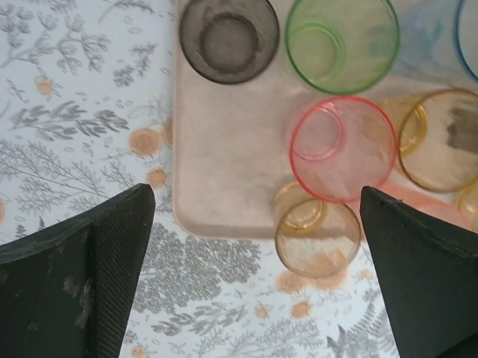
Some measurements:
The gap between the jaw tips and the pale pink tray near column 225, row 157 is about eight inches.
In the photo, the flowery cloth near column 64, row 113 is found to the left of the gripper.
